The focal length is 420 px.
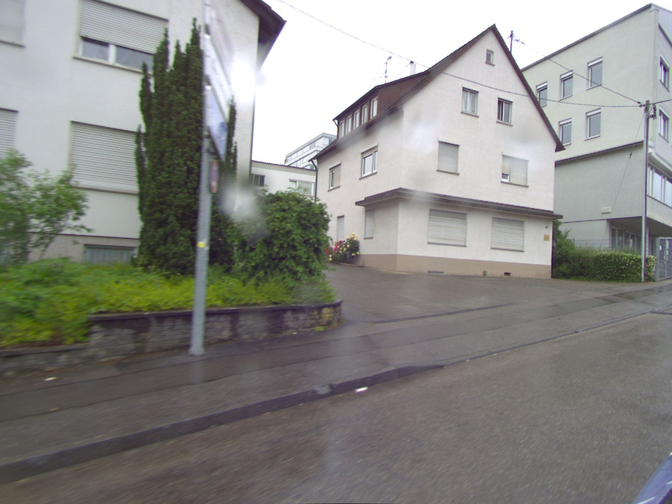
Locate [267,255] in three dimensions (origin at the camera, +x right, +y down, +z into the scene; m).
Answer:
(-1.18, 0.05, 7.21)

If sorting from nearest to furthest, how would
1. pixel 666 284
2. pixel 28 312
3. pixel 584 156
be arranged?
pixel 28 312 → pixel 666 284 → pixel 584 156

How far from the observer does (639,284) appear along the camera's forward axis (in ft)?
54.4

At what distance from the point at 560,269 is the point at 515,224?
456 cm

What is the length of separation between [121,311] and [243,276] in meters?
2.22

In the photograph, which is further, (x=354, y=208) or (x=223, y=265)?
(x=354, y=208)

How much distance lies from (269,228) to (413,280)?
27.5ft

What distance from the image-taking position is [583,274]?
21.5 m

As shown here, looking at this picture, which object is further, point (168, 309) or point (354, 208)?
point (354, 208)

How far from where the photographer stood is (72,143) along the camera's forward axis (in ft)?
30.9

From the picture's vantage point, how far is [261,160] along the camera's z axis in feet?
112

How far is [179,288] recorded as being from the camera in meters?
6.18

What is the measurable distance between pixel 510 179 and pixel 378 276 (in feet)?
32.3

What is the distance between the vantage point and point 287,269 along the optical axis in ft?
23.8

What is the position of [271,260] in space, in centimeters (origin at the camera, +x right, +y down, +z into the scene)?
(-110, 14, 725)

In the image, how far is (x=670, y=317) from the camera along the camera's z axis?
9.55 m

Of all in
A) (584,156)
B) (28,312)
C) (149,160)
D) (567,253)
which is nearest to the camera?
(28,312)

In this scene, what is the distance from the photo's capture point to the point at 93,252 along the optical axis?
379 inches

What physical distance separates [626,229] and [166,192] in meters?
29.7

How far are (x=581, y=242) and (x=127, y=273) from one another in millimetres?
27044

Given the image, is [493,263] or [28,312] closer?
[28,312]

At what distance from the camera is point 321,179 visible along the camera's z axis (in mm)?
26617

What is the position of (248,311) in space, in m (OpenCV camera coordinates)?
(-1.28, 0.84, 6.19)
